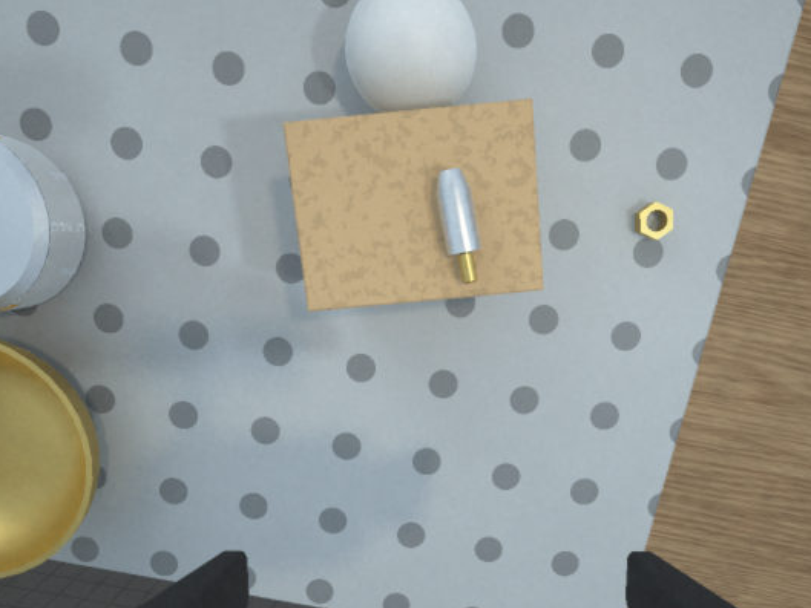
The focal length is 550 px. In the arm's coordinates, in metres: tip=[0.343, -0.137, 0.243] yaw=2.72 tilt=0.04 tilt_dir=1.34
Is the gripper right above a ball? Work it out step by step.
Ball: pixel (410, 45)
Where the gripper would land: (434, 385)
Offset right in the picture ≈ -0.010 m
Offset up in the picture ≈ 0.151 m
Picture right, in the arm's axes = (cos(yaw), sin(yaw)) = (cos(2.72), sin(2.72)) = (-0.912, 0.409)
Picture up, in the arm's axes = (-sin(yaw), cos(yaw)) = (-0.409, -0.912)
Move = offset right × picture right + offset up × picture up = -0.010 × (-0.912, 0.409) + 0.151 × (-0.409, -0.912) = (-0.053, -0.142) m
Goal = tip + move = (0.343, -0.137) + (-0.053, -0.142) = (0.290, -0.279) m
Distance to move = √((-0.053)² + (-0.142)²) = 0.152 m
Lined up (within 0.02 m)? 0.152 ≥ 0.02, so no
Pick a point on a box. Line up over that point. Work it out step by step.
Box: pixel (394, 202)
Where the gripper would land: (434, 385)
Offset right in the picture ≈ -0.014 m
Offset up in the picture ≈ 0.089 m
Picture right, in the arm's axes = (cos(yaw), sin(yaw)) = (cos(2.72), sin(2.72)) = (-0.912, 0.409)
Picture up, in the arm's axes = (-sin(yaw), cos(yaw)) = (-0.409, -0.912)
Move = offset right × picture right + offset up × picture up = -0.014 × (-0.912, 0.409) + 0.089 × (-0.409, -0.912) = (-0.024, -0.087) m
Goal = tip + move = (0.343, -0.137) + (-0.024, -0.087) = (0.319, -0.224) m
Distance to move = √((-0.024)² + (-0.087)²) = 0.090 m
Already lined up (within 0.02 m)? 0.090 ≥ 0.02, so no
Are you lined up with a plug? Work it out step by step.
Plug: pixel (459, 219)
Where the gripper would land: (434, 385)
Offset right in the picture ≈ 0.008 m
Offset up in the picture ≈ 0.082 m
Picture right, in the arm's axes = (cos(yaw), sin(yaw)) = (cos(2.72), sin(2.72)) = (-0.912, 0.409)
Picture up, in the arm's axes = (-sin(yaw), cos(yaw)) = (-0.409, -0.912)
Move = offset right × picture right + offset up × picture up = 0.008 × (-0.912, 0.409) + 0.082 × (-0.409, -0.912) = (-0.041, -0.072) m
Goal = tip + move = (0.343, -0.137) + (-0.041, -0.072) = (0.302, -0.209) m
Distance to move = √((-0.041)² + (-0.072)²) = 0.083 m
Lined up (within 0.02 m)? 0.083 ≥ 0.02, so no
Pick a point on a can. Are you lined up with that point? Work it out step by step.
Can: pixel (6, 224)
Where the gripper would land: (434, 385)
Offset right in the picture ≈ -0.190 m
Offset up in the picture ≈ 0.084 m
Picture right, in the arm's axes = (cos(yaw), sin(yaw)) = (cos(2.72), sin(2.72)) = (-0.912, 0.409)
Picture up, in the arm's axes = (-sin(yaw), cos(yaw)) = (-0.409, -0.912)
Move = offset right × picture right + offset up × picture up = -0.190 × (-0.912, 0.409) + 0.084 × (-0.409, -0.912) = (0.139, -0.154) m
Goal = tip + move = (0.343, -0.137) + (0.139, -0.154) = (0.482, -0.291) m
Distance to move = √(0.139² + (-0.154)²) = 0.207 m
Lined up (within 0.02 m)? 0.207 ≥ 0.02, so no
